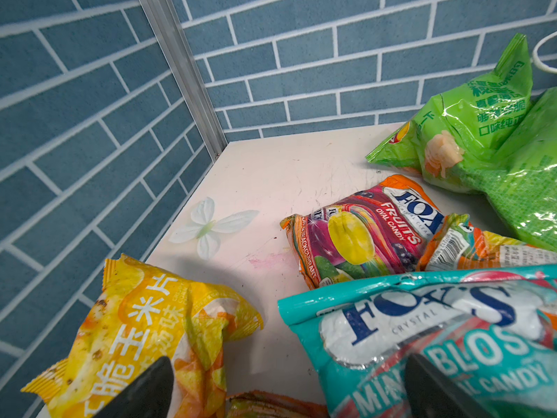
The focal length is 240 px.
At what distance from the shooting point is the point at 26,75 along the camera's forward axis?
0.24 meters

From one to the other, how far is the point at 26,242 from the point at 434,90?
52.2cm

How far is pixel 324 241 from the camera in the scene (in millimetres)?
185

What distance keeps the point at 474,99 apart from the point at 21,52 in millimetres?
415

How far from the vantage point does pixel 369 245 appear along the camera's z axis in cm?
17.2

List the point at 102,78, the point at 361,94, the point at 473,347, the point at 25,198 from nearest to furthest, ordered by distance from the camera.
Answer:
1. the point at 473,347
2. the point at 25,198
3. the point at 102,78
4. the point at 361,94

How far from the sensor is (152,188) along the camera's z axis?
1.206 feet

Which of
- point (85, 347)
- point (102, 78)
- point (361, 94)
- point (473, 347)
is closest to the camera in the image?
point (473, 347)

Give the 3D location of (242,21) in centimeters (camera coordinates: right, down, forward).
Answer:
(-5.3, -26.0, 37.2)

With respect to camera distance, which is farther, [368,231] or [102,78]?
[102,78]

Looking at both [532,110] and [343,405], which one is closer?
[343,405]

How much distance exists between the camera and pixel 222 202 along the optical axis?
0.33 m

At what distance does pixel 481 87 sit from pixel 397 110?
17.1 centimetres

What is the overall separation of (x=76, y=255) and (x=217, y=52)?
0.34 m

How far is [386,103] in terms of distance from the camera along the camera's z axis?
0.38 meters

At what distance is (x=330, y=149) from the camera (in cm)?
36.3

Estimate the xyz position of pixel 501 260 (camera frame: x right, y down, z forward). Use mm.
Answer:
(141, 30, 140)

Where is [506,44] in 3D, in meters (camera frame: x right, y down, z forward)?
(0.288, -0.193, 0.298)

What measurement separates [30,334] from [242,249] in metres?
0.21

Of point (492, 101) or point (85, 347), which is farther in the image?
point (492, 101)

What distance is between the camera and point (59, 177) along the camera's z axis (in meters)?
0.26

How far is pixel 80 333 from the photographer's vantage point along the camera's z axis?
127 mm

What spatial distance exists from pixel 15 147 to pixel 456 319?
0.35 meters
